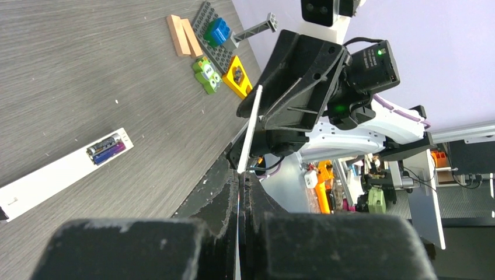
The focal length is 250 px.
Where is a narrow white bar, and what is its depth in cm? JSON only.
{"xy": [38, 186], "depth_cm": 24.4}
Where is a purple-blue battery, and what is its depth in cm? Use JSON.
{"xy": [107, 154], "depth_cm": 31.1}
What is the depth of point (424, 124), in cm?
51.9
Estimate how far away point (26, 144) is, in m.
0.261
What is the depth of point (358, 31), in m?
0.689
